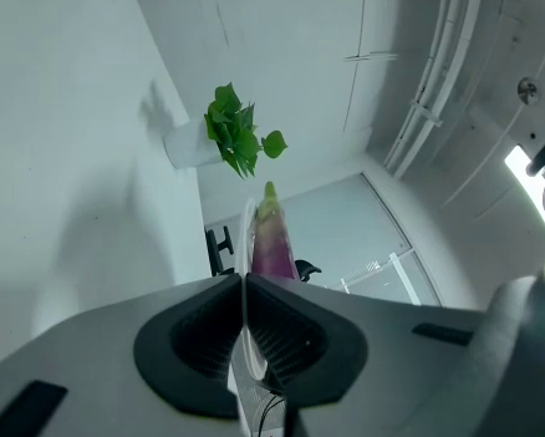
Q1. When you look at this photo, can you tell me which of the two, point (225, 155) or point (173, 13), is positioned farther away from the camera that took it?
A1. point (173, 13)

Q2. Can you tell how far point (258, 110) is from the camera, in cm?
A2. 135.1 centimeters

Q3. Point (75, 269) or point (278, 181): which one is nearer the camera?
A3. point (75, 269)

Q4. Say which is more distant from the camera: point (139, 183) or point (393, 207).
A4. point (393, 207)

